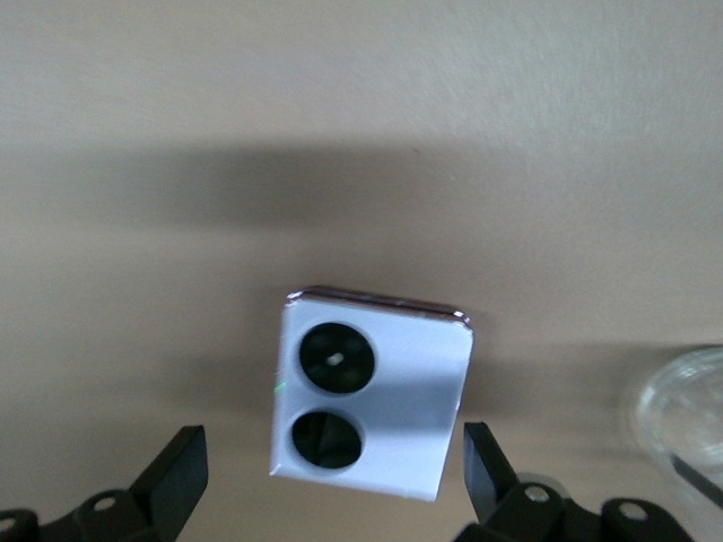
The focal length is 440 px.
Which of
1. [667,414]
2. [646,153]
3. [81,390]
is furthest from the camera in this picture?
[81,390]

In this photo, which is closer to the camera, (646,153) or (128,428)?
(646,153)

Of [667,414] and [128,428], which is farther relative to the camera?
[128,428]

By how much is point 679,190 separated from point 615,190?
23mm

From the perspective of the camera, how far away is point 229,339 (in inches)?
7.68

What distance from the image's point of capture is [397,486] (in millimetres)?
191

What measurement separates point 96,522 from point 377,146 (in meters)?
0.140

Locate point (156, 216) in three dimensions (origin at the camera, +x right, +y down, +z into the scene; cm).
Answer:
(-8.6, -2.4, 18.1)

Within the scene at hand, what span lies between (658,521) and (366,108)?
0.146 meters

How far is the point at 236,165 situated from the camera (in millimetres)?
172

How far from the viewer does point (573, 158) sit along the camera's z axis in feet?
0.523

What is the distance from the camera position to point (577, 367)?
0.184 metres

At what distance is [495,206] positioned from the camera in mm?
167

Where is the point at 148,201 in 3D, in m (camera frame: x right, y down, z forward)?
(-0.089, -0.029, 0.179)

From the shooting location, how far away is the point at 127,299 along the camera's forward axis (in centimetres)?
19.4

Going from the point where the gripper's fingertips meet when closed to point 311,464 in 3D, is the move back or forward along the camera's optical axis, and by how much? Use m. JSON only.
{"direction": "forward", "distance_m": 0.027}

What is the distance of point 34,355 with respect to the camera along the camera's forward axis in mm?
208

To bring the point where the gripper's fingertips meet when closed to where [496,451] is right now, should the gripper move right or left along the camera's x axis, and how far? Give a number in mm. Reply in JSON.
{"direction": "right", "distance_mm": 49}

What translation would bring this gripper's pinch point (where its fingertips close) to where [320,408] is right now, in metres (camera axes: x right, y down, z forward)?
(-0.008, -0.003, 0.019)

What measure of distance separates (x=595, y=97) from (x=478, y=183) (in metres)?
0.049

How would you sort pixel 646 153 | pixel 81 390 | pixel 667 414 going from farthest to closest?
pixel 81 390 > pixel 667 414 > pixel 646 153

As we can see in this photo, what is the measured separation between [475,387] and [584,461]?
63mm

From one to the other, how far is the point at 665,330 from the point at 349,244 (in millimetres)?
133

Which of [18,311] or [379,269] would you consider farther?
[18,311]

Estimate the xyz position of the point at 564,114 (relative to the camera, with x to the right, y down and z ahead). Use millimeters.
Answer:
(72, -57, 155)

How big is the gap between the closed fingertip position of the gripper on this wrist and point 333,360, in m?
0.027

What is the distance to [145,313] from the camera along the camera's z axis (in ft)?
0.641
